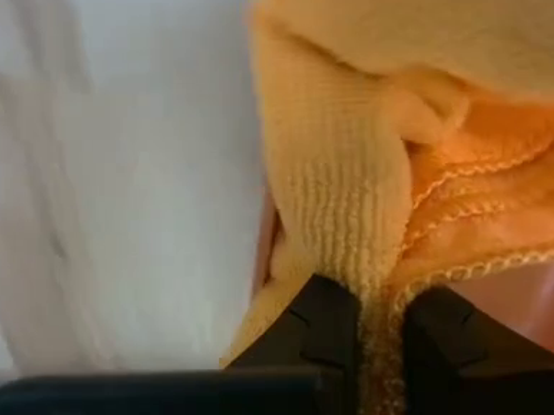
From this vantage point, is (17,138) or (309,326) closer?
(309,326)

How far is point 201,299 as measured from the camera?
196 mm

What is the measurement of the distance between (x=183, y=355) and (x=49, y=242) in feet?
0.242

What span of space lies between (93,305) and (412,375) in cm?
15.5

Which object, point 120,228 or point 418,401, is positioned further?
point 120,228

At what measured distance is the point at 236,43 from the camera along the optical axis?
14.4 cm

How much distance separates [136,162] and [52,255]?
5.3cm

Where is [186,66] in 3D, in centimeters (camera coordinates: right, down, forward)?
(-2.8, -4.4, 14.9)

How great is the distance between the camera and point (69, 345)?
0.689 feet

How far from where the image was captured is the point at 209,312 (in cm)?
20.0

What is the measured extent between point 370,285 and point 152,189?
0.356ft

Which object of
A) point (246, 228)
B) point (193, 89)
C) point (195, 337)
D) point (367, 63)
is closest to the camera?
point (367, 63)

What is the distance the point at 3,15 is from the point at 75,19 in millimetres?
20

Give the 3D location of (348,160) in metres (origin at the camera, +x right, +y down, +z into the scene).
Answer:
(0.014, -0.009, 0.087)

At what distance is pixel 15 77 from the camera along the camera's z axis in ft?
0.500

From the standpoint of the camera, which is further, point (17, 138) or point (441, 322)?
point (17, 138)

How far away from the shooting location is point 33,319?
203mm

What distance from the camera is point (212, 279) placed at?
191 mm

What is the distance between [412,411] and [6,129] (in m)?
0.151

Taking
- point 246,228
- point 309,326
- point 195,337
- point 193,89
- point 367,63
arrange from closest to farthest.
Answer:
point 309,326 → point 367,63 → point 193,89 → point 246,228 → point 195,337

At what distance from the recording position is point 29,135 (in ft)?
0.531

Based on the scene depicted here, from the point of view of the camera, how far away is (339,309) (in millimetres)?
74

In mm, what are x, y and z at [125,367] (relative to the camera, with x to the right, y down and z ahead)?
(-66, 70, 216)
